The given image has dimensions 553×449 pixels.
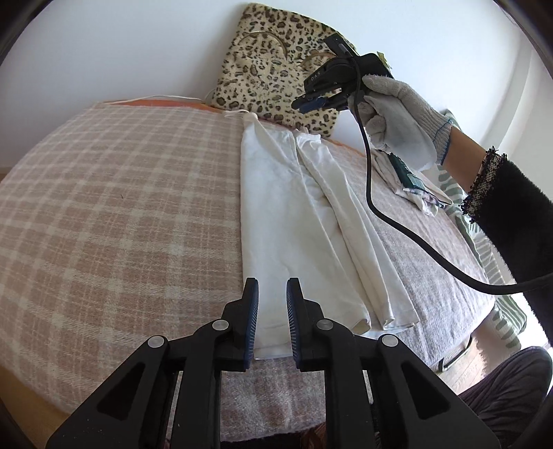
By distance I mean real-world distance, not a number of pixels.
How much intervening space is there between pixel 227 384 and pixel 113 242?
0.478 ft

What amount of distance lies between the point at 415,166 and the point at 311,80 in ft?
0.593

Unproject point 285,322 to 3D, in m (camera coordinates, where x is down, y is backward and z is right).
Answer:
(0.070, -0.150, 0.010)

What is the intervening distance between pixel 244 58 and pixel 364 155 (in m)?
0.477

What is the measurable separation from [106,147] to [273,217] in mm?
279

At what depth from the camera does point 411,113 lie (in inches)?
7.18

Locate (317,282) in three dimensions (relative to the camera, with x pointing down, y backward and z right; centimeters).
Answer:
(4.8, -18.9, 4.2)

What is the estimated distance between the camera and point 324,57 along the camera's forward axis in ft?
1.437

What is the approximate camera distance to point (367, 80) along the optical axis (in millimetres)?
193

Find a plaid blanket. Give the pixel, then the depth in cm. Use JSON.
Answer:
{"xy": [121, 207], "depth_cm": 17.5}

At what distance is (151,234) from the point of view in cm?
16.8

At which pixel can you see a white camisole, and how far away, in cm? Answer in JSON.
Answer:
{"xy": [297, 207], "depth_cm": 25.7}

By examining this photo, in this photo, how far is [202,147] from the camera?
30.3 cm

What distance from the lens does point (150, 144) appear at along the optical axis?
0.879ft

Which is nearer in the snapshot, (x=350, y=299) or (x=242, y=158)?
(x=350, y=299)

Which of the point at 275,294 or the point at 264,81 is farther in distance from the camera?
the point at 264,81

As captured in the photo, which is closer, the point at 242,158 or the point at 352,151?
the point at 242,158

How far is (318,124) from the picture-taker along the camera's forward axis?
1.799 ft

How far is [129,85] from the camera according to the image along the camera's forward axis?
1.340 ft
